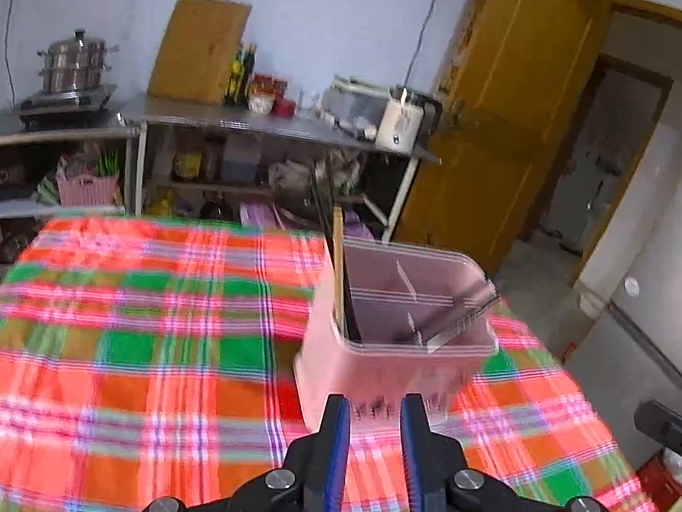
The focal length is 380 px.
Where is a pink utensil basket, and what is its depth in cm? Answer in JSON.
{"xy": [401, 284], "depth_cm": 33.8}
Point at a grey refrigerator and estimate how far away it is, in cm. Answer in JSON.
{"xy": [681, 321], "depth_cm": 87.8}
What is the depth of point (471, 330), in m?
0.351
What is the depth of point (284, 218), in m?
1.433
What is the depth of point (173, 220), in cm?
53.0
